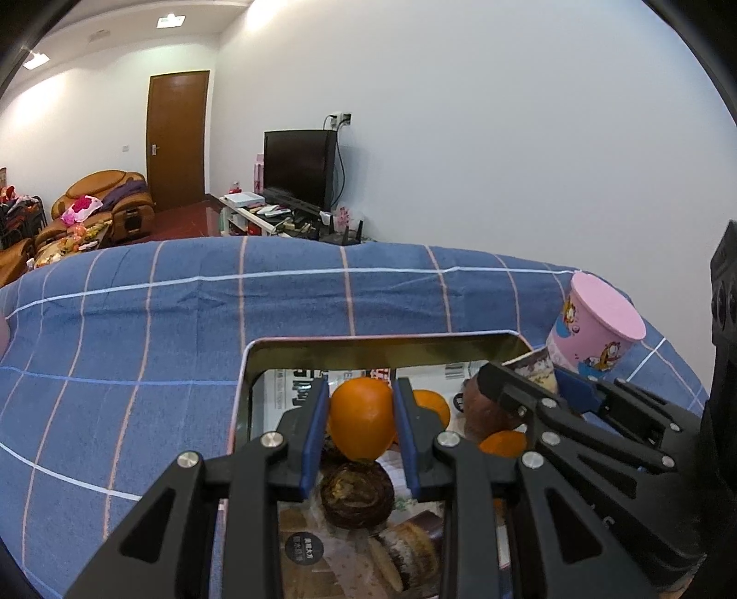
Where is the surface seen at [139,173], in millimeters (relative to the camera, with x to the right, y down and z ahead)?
(-2779, -1777, 2390)

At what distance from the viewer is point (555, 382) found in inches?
4.64

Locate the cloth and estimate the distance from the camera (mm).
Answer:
[137, 346], 184 mm

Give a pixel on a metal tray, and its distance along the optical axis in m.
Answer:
[378,341], 0.181 m

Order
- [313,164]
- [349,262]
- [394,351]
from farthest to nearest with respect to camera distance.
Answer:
[313,164] > [349,262] > [394,351]

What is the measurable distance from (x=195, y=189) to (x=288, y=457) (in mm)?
4465

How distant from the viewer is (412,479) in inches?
2.65

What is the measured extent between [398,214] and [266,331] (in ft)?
3.871

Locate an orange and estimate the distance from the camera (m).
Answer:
(362, 417), 0.110 m

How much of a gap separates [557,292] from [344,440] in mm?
317

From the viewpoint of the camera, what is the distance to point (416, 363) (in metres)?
0.205

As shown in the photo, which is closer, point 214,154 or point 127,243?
point 127,243

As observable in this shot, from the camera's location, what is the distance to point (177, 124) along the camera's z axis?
2584 millimetres

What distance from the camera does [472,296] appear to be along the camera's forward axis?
260 millimetres

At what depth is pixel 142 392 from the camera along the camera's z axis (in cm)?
16.0

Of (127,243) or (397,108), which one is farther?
(127,243)

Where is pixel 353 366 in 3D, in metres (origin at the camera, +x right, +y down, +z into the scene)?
(-0.004, 0.035, 0.193)

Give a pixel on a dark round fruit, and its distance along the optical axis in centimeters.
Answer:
(357, 493), 11.4 centimeters

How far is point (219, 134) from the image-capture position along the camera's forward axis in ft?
8.934

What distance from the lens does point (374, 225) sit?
1392mm

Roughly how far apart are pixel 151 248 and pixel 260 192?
206.7 centimetres
